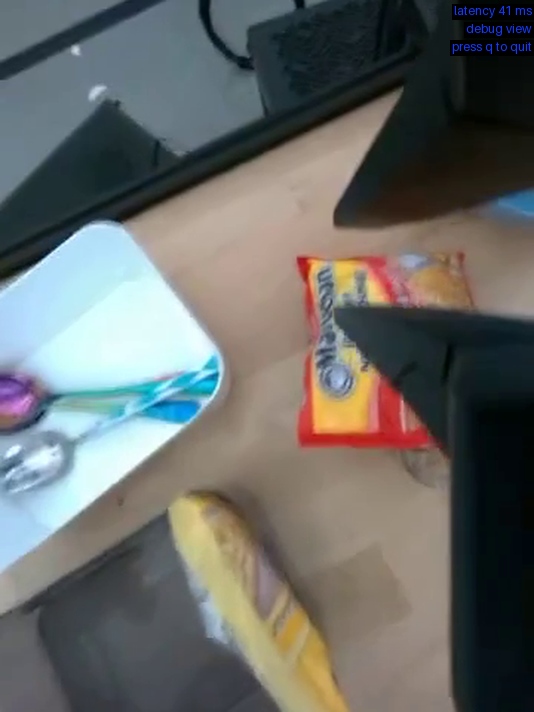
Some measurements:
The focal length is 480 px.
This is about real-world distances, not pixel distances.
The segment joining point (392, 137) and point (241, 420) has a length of 11.7 inches.
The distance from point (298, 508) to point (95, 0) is 68.4 inches.
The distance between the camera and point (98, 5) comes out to 55.9 inches.
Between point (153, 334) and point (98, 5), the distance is 62.4 inches.
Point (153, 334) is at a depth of 14.4 inches.
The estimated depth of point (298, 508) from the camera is 13.5 inches.
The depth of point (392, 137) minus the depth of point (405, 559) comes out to -10.2 inches.
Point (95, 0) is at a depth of 56.1 inches.
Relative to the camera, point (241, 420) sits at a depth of 14.0 inches.
